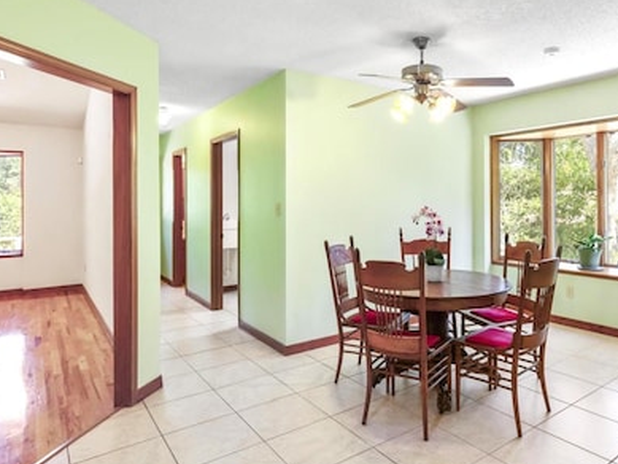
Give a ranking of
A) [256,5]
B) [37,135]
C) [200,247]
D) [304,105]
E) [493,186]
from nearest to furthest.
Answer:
[256,5]
[304,105]
[493,186]
[200,247]
[37,135]

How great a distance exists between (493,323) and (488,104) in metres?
2.87

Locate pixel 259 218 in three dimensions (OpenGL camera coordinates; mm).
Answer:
(-440, 150, -4324)

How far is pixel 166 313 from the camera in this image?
222 inches

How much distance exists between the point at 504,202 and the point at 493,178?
34cm

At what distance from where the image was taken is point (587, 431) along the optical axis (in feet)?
7.86

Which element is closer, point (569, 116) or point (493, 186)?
point (569, 116)

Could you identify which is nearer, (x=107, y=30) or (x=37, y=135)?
(x=107, y=30)

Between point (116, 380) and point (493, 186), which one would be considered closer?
point (116, 380)

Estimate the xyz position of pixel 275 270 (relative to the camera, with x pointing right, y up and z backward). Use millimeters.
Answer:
(-266, -332, -4061)

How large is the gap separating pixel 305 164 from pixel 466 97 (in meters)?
2.09

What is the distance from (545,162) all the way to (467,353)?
2851 millimetres

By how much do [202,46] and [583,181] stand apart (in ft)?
13.2

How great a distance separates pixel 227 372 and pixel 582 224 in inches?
152

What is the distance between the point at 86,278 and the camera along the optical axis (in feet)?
22.3

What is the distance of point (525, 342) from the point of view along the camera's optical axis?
8.18 feet

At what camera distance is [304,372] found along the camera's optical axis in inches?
140

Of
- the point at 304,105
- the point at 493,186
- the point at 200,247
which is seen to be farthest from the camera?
the point at 200,247

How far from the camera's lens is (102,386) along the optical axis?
3.56m

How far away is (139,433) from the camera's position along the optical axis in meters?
2.82

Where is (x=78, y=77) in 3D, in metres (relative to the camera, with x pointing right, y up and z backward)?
(-1.31, 0.92, -2.69)

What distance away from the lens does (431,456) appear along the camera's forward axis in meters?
2.32

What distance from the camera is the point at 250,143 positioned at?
442 centimetres
